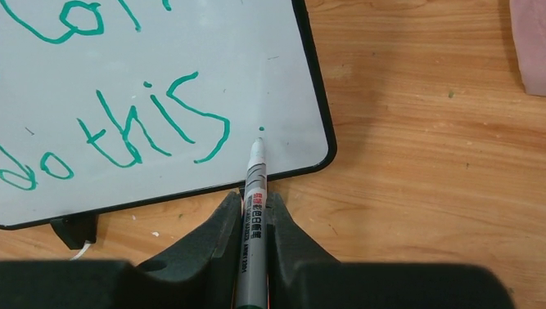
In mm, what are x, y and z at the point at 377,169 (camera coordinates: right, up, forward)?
(77, -11, 259)

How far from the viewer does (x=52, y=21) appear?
0.595 feet

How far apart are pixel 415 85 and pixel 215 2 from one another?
16.9 cm

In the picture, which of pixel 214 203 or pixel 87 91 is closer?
pixel 87 91

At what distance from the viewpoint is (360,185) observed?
258 millimetres

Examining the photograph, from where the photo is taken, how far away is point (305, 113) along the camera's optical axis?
210 mm

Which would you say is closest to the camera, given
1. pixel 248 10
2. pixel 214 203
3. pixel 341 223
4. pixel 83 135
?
pixel 248 10

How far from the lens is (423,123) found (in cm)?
25.9

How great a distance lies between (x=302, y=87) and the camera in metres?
0.199

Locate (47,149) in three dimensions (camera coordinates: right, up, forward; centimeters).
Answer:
(-15.5, 0.4, 23.8)

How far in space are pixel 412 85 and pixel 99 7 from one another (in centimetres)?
21.6

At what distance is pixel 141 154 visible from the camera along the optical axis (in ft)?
0.782

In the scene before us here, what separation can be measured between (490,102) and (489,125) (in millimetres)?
18

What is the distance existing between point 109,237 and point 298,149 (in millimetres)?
186

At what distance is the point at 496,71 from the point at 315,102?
15.1 cm

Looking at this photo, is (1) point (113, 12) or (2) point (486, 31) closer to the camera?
(1) point (113, 12)

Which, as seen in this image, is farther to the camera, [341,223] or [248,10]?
[341,223]

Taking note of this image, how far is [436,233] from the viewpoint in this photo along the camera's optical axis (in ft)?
0.778

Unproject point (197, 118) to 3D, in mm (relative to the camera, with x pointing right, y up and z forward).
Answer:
(-46, 22, 217)

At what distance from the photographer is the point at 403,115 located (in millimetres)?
265

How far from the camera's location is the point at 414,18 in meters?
0.284

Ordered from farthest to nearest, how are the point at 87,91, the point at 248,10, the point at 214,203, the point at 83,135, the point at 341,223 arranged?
the point at 214,203 → the point at 341,223 → the point at 83,135 → the point at 87,91 → the point at 248,10

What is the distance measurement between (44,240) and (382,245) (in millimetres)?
292
